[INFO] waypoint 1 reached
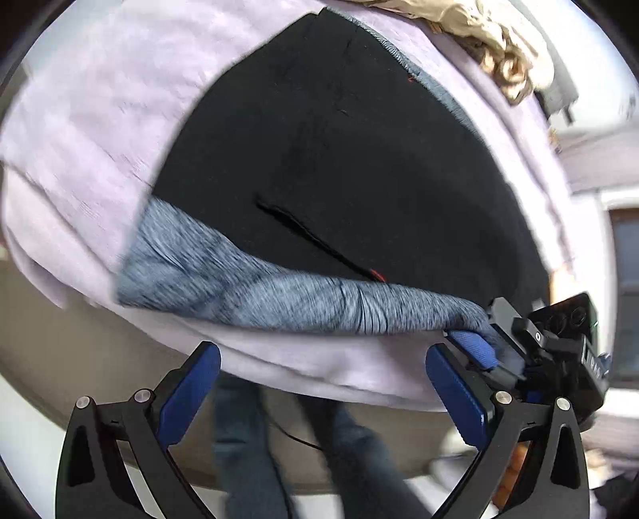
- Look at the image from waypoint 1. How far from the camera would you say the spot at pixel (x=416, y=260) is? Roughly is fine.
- Roughly 179 millimetres
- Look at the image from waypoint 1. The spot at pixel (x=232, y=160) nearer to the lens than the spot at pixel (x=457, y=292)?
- Yes
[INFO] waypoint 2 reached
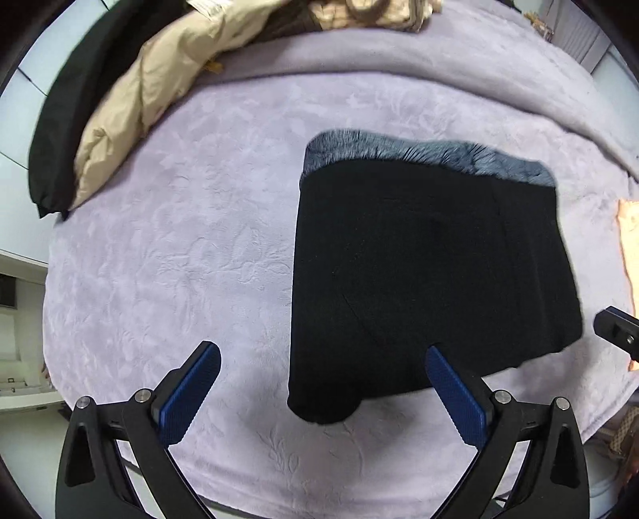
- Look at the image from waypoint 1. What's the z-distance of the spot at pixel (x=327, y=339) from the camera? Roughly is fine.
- Roughly 140 millimetres
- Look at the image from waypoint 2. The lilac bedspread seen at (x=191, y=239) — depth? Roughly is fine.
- Roughly 233 millimetres
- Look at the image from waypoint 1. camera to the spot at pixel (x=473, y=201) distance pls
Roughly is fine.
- Roughly 229 millimetres
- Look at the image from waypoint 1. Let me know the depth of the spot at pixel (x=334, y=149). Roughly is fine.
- Roughly 152 millimetres
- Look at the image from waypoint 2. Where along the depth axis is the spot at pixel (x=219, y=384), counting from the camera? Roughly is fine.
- Roughly 200 millimetres
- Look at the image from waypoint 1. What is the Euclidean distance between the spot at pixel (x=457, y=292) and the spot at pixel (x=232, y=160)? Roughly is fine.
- Roughly 209 millimetres
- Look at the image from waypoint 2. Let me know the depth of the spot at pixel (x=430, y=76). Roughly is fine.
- Roughly 240 millimetres
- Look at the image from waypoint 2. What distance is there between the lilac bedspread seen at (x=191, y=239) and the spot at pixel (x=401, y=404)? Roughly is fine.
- Roughly 257 millimetres
